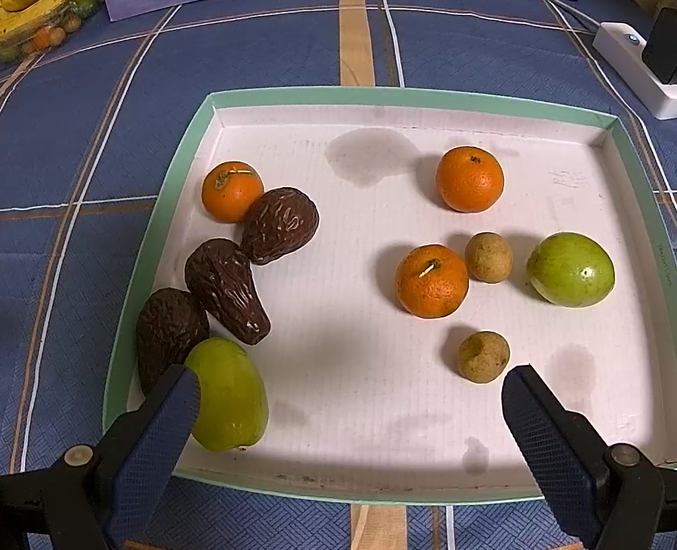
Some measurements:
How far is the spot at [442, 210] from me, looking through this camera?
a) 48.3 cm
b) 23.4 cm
b) 23.4 cm
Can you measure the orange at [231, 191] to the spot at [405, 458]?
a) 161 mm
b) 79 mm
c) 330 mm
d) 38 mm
a) 161 mm
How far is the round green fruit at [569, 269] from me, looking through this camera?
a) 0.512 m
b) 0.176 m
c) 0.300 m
b) 0.176 m
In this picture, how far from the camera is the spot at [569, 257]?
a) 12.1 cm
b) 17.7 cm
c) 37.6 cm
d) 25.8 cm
b) 17.7 cm
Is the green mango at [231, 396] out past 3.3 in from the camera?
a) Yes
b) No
a) Yes
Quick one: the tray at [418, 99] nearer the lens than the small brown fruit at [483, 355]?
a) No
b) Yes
a) No
